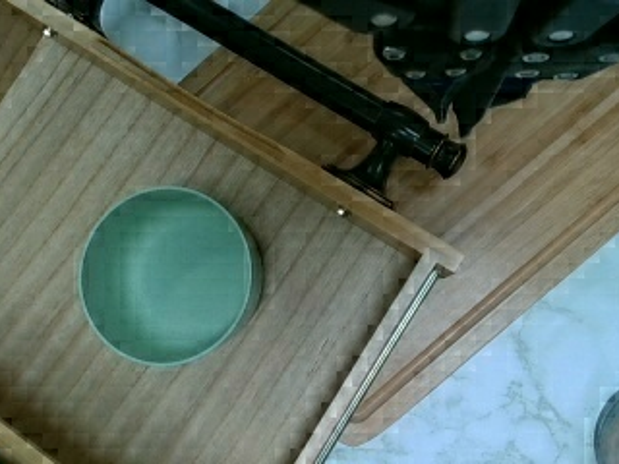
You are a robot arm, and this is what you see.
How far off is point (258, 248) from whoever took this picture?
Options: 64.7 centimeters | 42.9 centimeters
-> 42.9 centimeters
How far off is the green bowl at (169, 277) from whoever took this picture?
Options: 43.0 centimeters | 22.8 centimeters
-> 43.0 centimeters
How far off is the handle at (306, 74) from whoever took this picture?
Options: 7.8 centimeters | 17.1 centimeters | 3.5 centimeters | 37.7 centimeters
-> 37.7 centimeters
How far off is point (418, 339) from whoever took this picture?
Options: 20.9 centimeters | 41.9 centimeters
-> 41.9 centimeters
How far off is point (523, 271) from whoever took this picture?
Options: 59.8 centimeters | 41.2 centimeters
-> 41.2 centimeters
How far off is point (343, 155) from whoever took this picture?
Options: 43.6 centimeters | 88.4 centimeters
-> 43.6 centimeters
